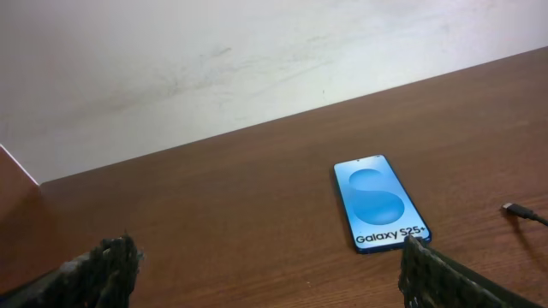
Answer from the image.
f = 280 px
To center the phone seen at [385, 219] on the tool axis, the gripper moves 12.1 centimeters right and 12.4 centimeters down.
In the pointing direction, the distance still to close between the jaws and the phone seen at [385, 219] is 17.0 centimeters.
